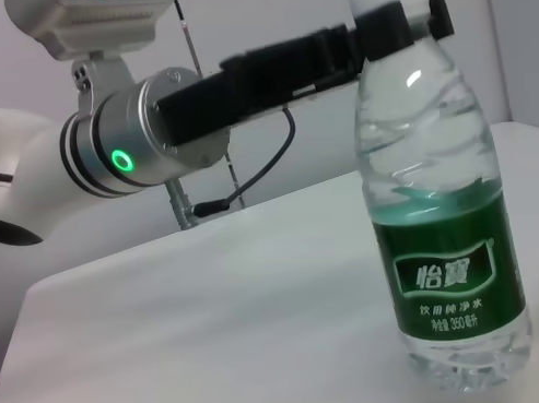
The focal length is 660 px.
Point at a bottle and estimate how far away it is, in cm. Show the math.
Location: (425, 146)
Opposite edges: (366, 200), (498, 168)
Size in the image = sqrt((498 - 366)^2 + (200 - 168)^2) = 136 px
Physical size: about 5.8 cm
Distance from the camera = focal length * physical size / size in the image = 660 * 5.8 / 136 = 28.1 cm
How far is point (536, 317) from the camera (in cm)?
41.1
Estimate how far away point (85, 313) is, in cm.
58.8
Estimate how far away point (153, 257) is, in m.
0.678
